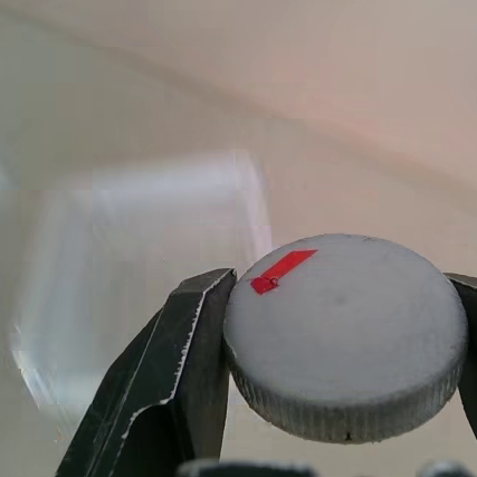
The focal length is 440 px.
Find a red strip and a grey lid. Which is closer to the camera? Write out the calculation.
Red strip: pixel (293, 259), depth ~ 10.1 cm
Grey lid: pixel (345, 343), depth ~ 7.9 cm
Comparison: 7.9 < 10.1
Answer: grey lid
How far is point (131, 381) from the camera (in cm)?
6.3
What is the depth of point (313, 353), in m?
0.078
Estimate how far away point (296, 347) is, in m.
0.079
